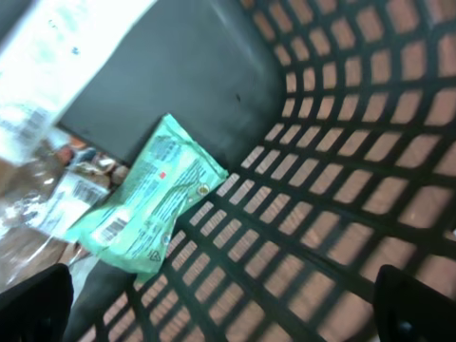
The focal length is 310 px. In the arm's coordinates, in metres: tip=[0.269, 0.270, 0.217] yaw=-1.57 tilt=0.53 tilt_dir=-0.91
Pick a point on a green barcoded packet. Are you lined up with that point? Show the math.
Green barcoded packet: pixel (155, 194)
Going straight down, the gripper lands at: (127, 185)
Gap right in the image ≈ 0.022 m
Gap up in the image ≈ -0.008 m
Image right, in the arm's axes = (cos(yaw), sin(yaw)) = (cos(-1.57), sin(-1.57)) = (0.001, -1.000)
Image up, in the arm's axes = (-sin(yaw), cos(yaw)) = (1.000, 0.001)
Move = gap right · image right + gap up · image up = 0.022 · (0.001, -1.000) + (-0.008) · (1.000, 0.001) = (-0.008, -0.022) m
Goal = tip + move = (0.269, 0.270) + (-0.008, -0.022) = (0.261, 0.248) m
Distance to move = √((-0.008)² + (-0.022)²) = 0.023 m
Lined up (within 0.02 m)? 0.023 ≥ 0.02, so no
